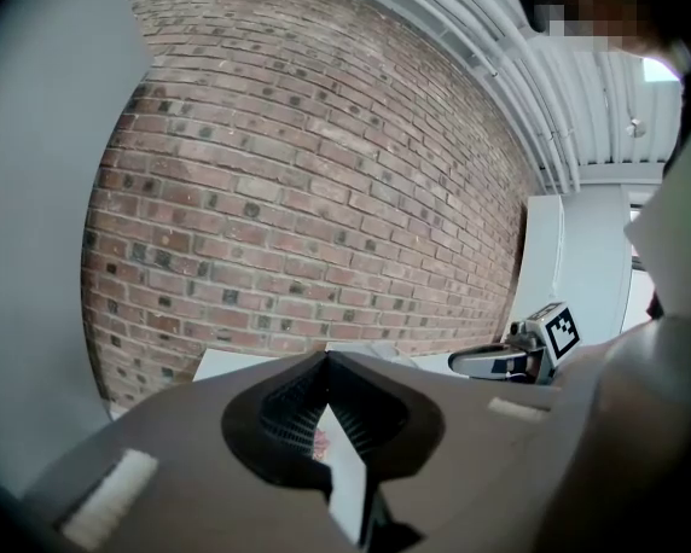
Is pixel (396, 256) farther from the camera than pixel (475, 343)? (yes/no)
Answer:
no
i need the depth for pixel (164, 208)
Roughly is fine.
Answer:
32 cm
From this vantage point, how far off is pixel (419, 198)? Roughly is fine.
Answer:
63 cm
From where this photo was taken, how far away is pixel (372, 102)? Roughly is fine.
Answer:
48 cm
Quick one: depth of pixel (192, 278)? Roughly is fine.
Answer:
38 cm
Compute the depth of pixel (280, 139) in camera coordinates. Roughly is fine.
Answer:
40 cm
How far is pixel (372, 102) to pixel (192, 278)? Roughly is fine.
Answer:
80 cm
